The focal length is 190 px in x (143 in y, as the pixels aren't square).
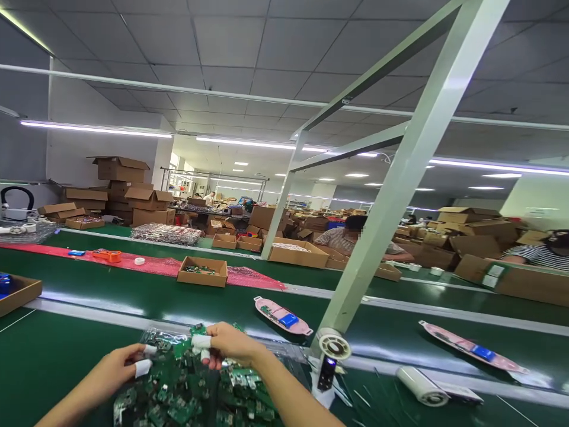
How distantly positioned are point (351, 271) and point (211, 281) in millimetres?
527

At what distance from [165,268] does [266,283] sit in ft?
1.65

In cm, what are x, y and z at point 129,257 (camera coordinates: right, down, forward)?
(-78.1, 31.6, 76.5)

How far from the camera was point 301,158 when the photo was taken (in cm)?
114.2

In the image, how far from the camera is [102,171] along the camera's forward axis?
7.133 feet

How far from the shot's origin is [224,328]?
340 mm

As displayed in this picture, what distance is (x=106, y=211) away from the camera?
2.29 meters

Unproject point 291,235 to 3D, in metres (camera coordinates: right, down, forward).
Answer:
(0.106, 0.580, 4.202)

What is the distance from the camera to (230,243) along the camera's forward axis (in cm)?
137.7

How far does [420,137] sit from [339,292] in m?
0.47

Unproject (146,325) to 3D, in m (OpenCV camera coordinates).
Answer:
(-0.356, 0.411, 0.409)

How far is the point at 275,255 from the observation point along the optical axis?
4.390 ft

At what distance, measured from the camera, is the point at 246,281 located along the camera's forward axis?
2.882ft

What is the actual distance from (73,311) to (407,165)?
97.3cm

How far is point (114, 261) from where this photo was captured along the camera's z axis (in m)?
0.66

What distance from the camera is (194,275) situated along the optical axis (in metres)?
0.72
